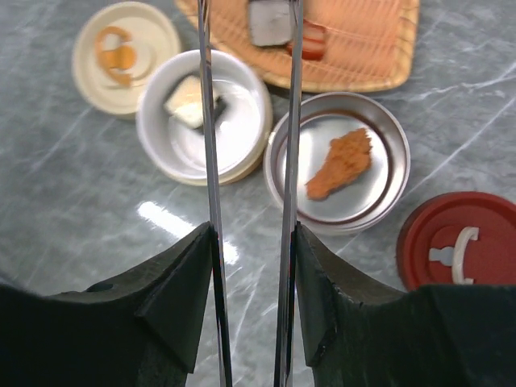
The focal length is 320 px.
- How far left or right of the fingertips is the red lid at [434, 226]?
- Compared with the fingertips, the red lid at [434, 226] sits off to the side by 15.3 centimetres to the right.
- how far ahead of the gripper tips is the red lid at [434, 226] along its axis
- Counting only the direction the gripper points, the red lid at [434, 226] is ahead of the jaw tips by 7.3 centimetres.
- Is the gripper going to be short of the metal bowl at [330, 114] even after moving 26 centimetres in the direction it points?
- No.
- How far to the left or right of where the gripper is pointing is the metal bowl at [330, 114]?
- The side-to-side move that centers the gripper on the metal bowl at [330, 114] is 6.6 centimetres to the right.
